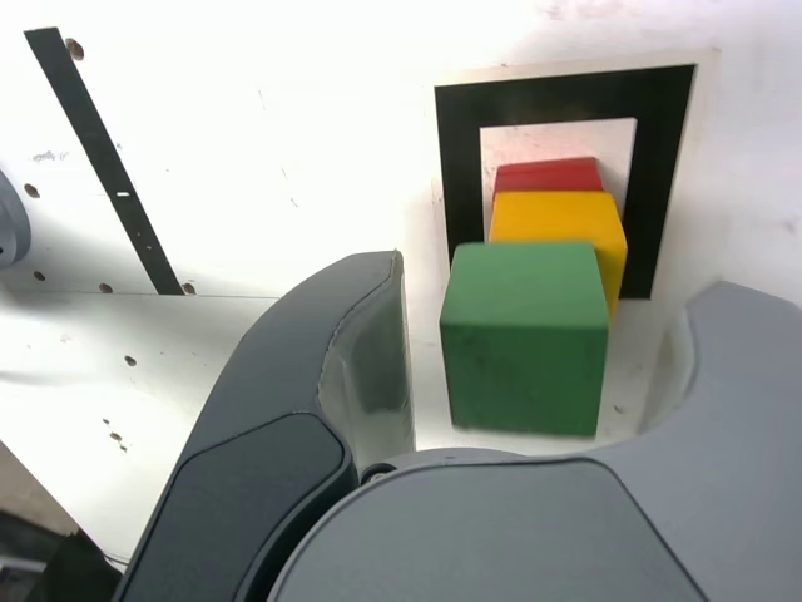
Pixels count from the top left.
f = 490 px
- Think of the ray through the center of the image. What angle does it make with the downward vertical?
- 38°
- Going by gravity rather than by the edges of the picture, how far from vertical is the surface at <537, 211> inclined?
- 1°
